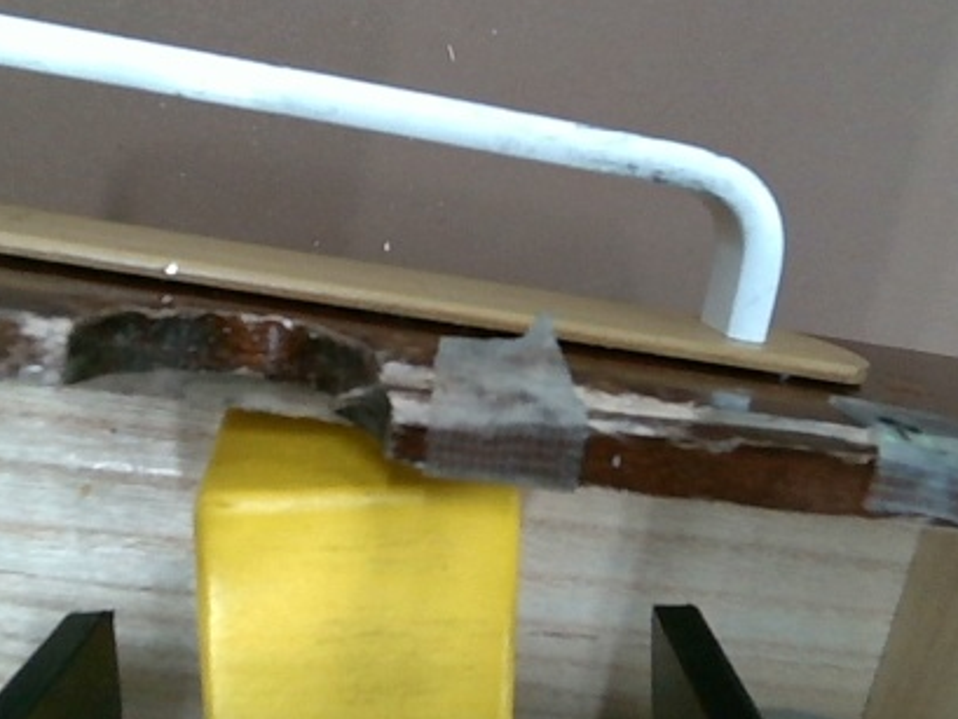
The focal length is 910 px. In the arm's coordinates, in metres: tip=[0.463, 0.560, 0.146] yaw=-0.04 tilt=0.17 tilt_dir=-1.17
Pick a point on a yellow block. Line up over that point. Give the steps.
Yellow block: pixel (357, 589)
Going straight down, the gripper lands at: (386, 623)
Error right in the image ≈ -0.004 m
Error up in the image ≈ 0.027 m
Image right, in the arm's axes = (cos(yaw), sin(yaw)) = (cos(-0.04), sin(-0.04)) = (0.999, -0.040)
Image up, in the arm's axes = (-sin(yaw), cos(yaw)) = (0.040, 0.999)
Move = error right × image right + error up × image up = -0.004 × (0.999, -0.040) + 0.027 × (0.040, 0.999) = (-0.003, 0.027) m
New position = tip + move = (0.463, 0.560) + (-0.003, 0.027) = (0.460, 0.587) m
Length of the move = √((-0.003)² + 0.027²) = 0.027 m
Lined up before the move (within 0.02 m)? 0.027 ≥ 0.02, so no
